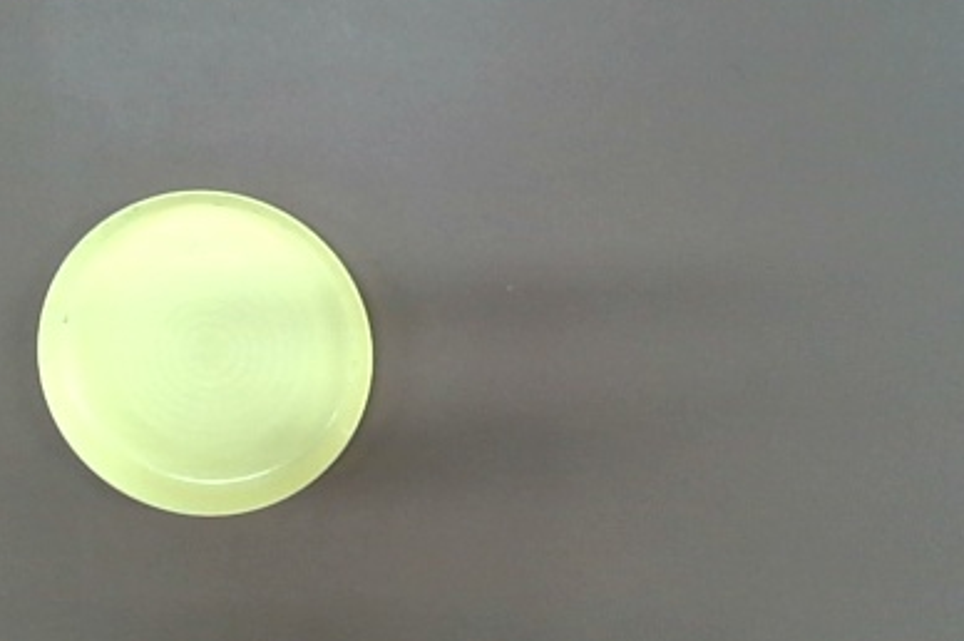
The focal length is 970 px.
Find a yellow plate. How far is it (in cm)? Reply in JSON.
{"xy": [207, 359], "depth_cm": 54.5}
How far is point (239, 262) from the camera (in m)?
0.534
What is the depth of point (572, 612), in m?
0.578
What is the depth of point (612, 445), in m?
0.559
